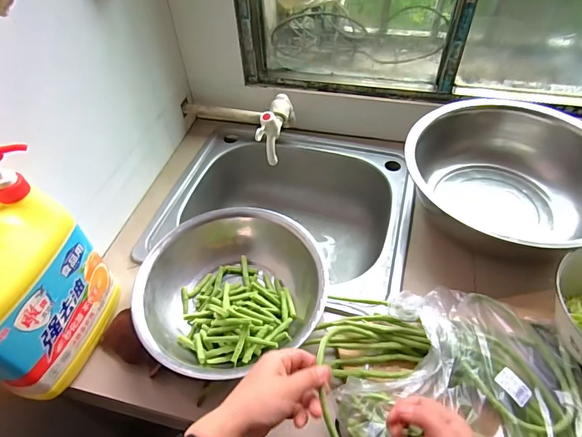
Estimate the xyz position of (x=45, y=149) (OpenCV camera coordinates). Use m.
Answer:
(-0.325, -0.092, 0.527)

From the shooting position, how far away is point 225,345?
0.53 meters

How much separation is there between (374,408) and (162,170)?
0.60m

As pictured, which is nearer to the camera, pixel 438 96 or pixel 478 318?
pixel 478 318

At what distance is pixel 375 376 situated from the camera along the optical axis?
0.50 meters

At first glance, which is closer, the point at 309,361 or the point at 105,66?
the point at 309,361

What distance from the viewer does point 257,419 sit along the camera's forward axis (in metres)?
0.35

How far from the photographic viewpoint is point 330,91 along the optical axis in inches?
31.67

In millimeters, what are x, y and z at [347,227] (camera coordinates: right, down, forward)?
(125, 19, 879)

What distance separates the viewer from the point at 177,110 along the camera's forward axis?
842 mm

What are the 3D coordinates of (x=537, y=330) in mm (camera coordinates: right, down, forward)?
(332, 150, 536)

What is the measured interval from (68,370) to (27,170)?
10.25 inches

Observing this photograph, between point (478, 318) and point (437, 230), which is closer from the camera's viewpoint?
point (478, 318)

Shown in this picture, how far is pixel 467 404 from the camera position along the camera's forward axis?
0.44 metres

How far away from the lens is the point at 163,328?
560 millimetres

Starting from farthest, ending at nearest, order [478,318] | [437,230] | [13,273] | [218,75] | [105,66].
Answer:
[218,75]
[437,230]
[105,66]
[478,318]
[13,273]

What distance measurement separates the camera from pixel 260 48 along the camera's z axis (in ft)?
2.62

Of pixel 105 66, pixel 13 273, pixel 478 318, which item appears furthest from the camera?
pixel 105 66

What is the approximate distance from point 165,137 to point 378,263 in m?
0.49

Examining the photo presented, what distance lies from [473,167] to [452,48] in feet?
0.72

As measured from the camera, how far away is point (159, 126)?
77.7 centimetres

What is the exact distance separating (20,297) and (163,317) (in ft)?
0.62

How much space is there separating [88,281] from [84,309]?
3.8cm
